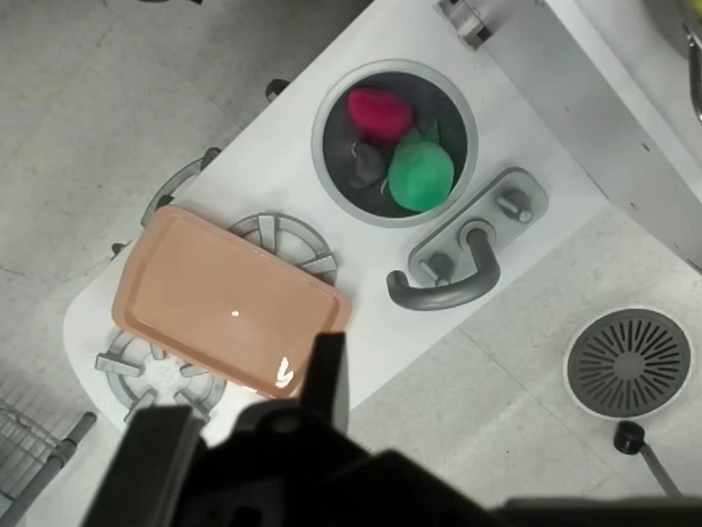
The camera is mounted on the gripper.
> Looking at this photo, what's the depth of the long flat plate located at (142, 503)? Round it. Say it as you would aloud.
four inches
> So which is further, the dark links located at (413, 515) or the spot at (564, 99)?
the spot at (564, 99)
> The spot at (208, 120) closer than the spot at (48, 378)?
yes
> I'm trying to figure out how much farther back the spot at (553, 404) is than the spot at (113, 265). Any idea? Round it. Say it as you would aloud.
eighteen inches
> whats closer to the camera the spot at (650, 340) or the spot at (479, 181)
the spot at (479, 181)
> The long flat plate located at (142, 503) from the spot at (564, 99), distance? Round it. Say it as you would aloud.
fifteen inches
